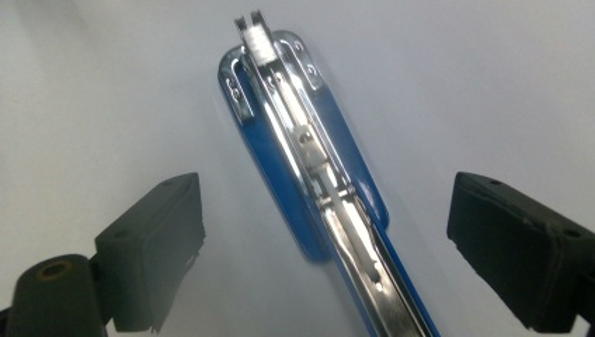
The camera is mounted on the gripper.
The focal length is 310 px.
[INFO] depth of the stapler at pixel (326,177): 14.0 centimeters
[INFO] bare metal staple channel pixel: (302,141)
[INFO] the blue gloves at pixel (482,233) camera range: Can't see any blue gloves
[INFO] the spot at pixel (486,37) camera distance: 18.8 centimeters
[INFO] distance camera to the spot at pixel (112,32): 20.8 centimeters
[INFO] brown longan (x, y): Not in frame
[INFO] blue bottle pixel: Not in view
